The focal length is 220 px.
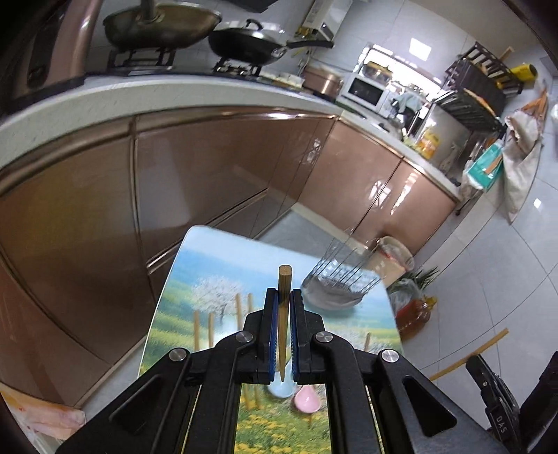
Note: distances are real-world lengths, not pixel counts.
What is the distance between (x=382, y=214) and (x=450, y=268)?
0.560m

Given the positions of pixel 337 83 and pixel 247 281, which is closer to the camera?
pixel 247 281

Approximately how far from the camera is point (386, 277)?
1.168 meters

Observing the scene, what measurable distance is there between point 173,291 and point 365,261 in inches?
52.39

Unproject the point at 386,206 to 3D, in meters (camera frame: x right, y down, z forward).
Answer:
(0.643, -0.194, 1.222)

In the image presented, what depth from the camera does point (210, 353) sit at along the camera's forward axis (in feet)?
0.216

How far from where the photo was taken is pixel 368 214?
130.5cm

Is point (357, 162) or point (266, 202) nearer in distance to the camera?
point (266, 202)

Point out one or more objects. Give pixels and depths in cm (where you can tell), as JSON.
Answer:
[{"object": "wooden chopstick", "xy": [284, 279]}, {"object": "pale blue spoon", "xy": [280, 388], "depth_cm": 29.7}]

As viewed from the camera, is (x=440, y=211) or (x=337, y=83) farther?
(x=337, y=83)

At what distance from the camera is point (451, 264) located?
3.216 ft

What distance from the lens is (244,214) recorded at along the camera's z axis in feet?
2.589

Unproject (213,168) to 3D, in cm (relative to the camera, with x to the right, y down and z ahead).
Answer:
(-16.1, -16.1, 46.2)

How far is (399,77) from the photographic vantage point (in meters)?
1.240

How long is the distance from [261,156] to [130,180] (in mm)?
432

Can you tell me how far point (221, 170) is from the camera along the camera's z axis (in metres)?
0.496

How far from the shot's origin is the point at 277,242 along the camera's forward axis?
1.268 metres

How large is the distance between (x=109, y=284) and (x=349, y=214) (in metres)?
1.335
